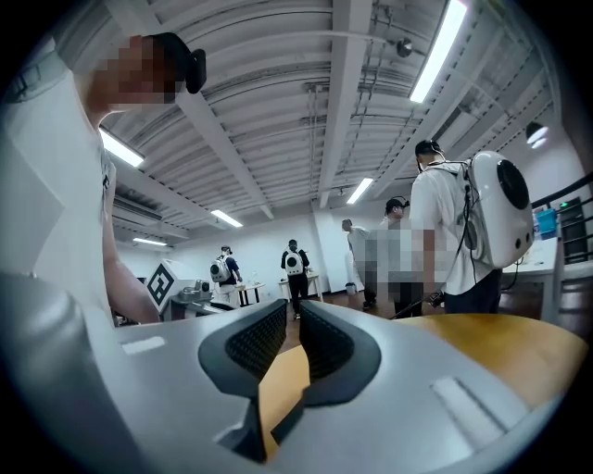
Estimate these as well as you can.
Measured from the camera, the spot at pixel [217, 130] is 1.3m away.
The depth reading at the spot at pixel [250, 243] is 4.1m.
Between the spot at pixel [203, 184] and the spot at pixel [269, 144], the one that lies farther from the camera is the spot at pixel [203, 184].
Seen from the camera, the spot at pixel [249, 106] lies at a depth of 1.3m.
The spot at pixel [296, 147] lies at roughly 2.1m from the camera.
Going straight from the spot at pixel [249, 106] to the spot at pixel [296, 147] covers 1.0m.
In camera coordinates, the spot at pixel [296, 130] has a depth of 1.8m.
